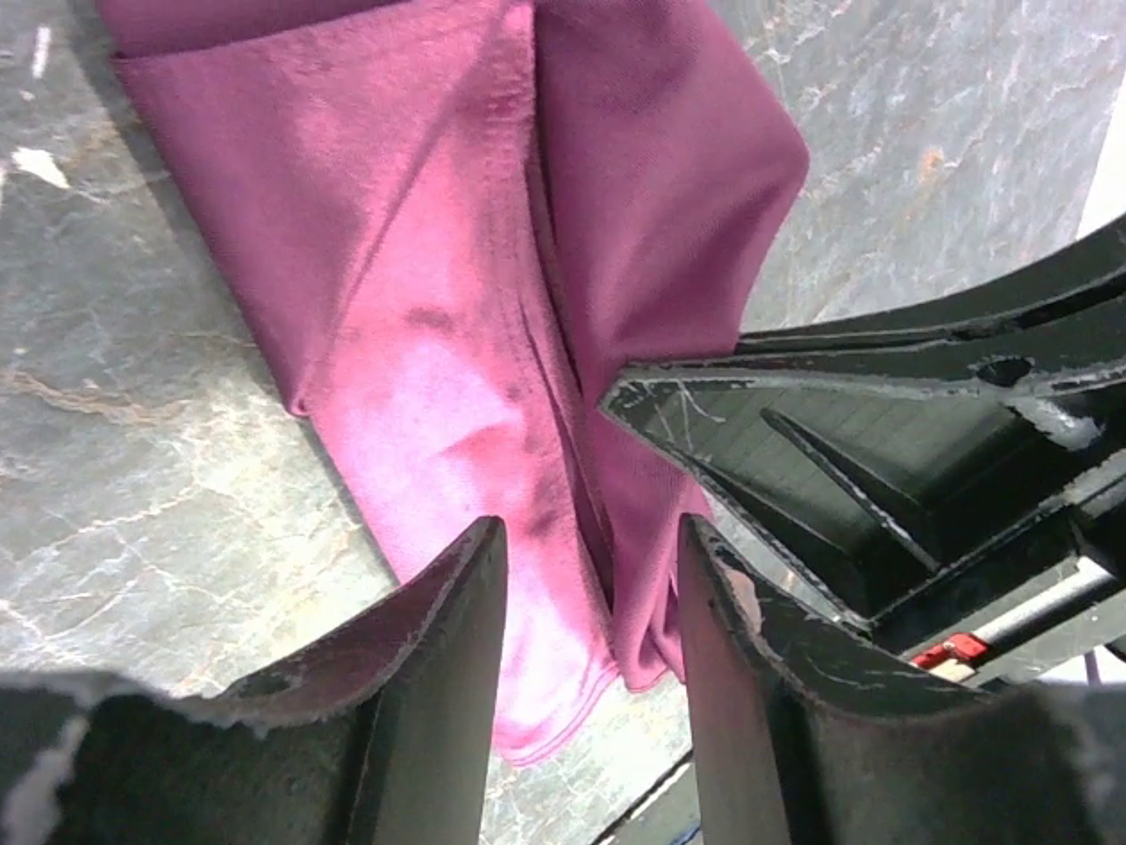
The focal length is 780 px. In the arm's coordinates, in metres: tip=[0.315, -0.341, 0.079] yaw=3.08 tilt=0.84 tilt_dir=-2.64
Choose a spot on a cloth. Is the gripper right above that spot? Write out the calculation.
Cloth: at (488, 177)
Going straight down, the gripper lands at: (416, 425)
Gap right in the picture: about 0.023 m
Gap up in the picture: about 0.055 m
Picture right, in the arm's axes = (cos(yaw), sin(yaw)) = (cos(3.08), sin(3.08)) = (-0.998, 0.062)
Picture up, in the arm's axes = (-sin(yaw), cos(yaw)) = (-0.062, -0.998)
Move = gap right * picture right + gap up * picture up = 0.023 * (-0.998, 0.062) + 0.055 * (-0.062, -0.998) = (-0.026, -0.053) m
New position = tip + move = (0.315, -0.341) + (-0.026, -0.053) = (0.289, -0.394) m
Distance to move = sqrt((-0.026)^2 + (-0.053)^2) = 0.059 m
Lined up (within 0.02 m)? 0.059 >= 0.02, so no
